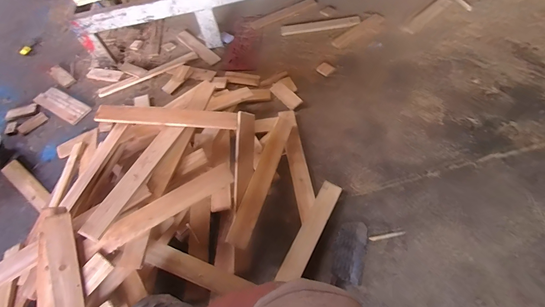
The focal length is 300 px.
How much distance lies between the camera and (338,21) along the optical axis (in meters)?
1.538

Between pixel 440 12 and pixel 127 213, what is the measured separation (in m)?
1.633

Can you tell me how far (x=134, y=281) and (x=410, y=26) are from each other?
155.4 centimetres

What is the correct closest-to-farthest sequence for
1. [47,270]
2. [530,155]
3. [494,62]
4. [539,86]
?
[47,270]
[530,155]
[539,86]
[494,62]

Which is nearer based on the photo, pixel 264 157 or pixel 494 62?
pixel 264 157

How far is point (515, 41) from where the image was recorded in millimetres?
1366

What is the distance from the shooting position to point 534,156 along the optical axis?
102.2cm

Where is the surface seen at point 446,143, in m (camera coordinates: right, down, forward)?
(0.630, -0.037, 1.081)

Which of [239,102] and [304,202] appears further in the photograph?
[239,102]

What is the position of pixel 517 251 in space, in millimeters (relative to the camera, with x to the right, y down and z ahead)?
(722, 289, 876)

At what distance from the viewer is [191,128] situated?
3.431ft

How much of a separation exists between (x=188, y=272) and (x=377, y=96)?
0.982m

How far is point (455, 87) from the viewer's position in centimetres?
124.2

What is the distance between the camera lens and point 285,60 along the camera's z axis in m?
1.420

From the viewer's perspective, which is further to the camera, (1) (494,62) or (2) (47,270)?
(1) (494,62)

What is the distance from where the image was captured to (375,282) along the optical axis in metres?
0.870

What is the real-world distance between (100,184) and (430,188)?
3.656 feet

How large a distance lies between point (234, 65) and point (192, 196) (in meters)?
0.809

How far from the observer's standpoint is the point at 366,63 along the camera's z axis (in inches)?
53.46

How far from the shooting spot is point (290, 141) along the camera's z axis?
1.112 meters

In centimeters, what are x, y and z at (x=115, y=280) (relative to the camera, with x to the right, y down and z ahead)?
(-46.2, 37.4, 87.8)

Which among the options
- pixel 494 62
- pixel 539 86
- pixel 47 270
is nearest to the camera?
pixel 47 270

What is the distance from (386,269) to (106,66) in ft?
5.455
